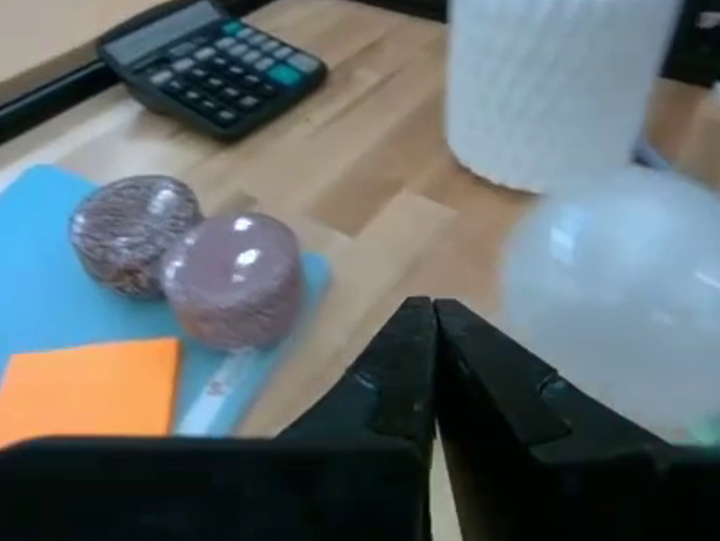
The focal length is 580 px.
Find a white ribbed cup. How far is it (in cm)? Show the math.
Pixel: (557, 56)
Edges: (448, 54), (662, 63)
Apparent span = √((662 − 448)² + (63 − 54)²) = 214 px
Real span ≈ 11.2 cm
Depth = focal length × real span / apparent span = 580 × 11.2 / 214 = 30.4 cm
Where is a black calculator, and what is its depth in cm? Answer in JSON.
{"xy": [209, 72], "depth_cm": 43.3}
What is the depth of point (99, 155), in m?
0.399
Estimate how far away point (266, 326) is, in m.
0.250
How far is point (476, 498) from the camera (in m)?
0.074
